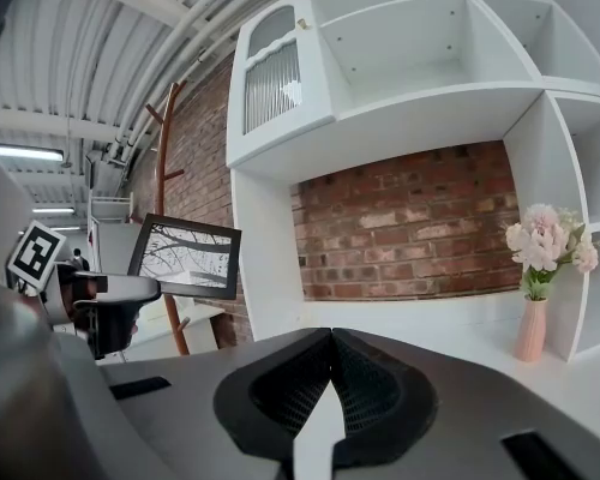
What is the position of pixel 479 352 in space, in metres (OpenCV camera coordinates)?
(0.371, 0.248, 0.236)

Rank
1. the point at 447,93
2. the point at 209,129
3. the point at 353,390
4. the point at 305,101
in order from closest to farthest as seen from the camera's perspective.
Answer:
the point at 353,390, the point at 447,93, the point at 305,101, the point at 209,129

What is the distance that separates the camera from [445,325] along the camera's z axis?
37.5cm

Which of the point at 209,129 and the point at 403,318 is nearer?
the point at 403,318

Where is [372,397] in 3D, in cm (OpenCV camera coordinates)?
(2.9, 6.9, 6.0)

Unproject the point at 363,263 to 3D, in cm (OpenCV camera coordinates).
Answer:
(21.2, 8.0, 58.6)

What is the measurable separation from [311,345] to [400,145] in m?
0.482

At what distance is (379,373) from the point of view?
0.190ft

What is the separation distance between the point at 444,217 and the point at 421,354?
54.4 centimetres

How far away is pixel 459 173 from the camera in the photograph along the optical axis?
39.9 centimetres

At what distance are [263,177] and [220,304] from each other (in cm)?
85.8

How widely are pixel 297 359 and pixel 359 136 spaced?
16.15 inches

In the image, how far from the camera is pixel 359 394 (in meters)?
0.070

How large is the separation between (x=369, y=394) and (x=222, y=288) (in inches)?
9.78

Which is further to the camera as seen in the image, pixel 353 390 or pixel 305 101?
pixel 305 101

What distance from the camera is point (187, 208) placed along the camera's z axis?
1226 mm

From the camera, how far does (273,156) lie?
0.422 m

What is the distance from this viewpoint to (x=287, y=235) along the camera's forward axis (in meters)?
0.614

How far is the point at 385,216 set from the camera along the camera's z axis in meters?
0.536

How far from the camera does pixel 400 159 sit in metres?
0.496

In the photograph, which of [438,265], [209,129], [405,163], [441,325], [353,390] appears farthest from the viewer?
[209,129]

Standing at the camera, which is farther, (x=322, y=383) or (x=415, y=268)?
(x=415, y=268)

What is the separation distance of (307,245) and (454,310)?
1.762ft
